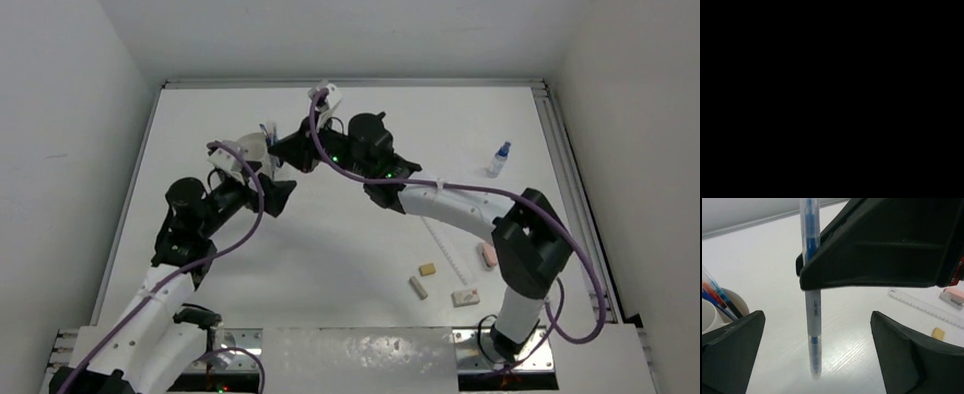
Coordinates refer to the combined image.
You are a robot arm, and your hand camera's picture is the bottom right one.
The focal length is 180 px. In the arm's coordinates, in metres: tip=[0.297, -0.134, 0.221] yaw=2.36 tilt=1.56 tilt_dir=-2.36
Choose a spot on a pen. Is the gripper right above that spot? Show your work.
Pen: at (813, 320)
Spot straight below the gripper: (816, 314)
Offset right in the picture ≈ -0.004 m
Offset up in the picture ≈ -0.020 m
Picture right, in the arm's axes = (cos(yaw), sin(yaw)) = (cos(2.36), sin(2.36)) = (-0.710, 0.704)
Picture up, in the arm's axes = (-sin(yaw), cos(yaw)) = (-0.704, -0.710)
Move = offset right · picture right + offset up · picture up = -0.004 · (-0.710, 0.704) + (-0.020) · (-0.704, -0.710) = (0.017, 0.011) m
Goal = tip + move = (0.297, -0.134) + (0.017, 0.011) = (0.314, -0.123) m
Length of the move = √(0.017² + 0.011²) = 0.02025 m
Lined up (within 0.02 m)? 0.02025 ≥ 0.02, so no
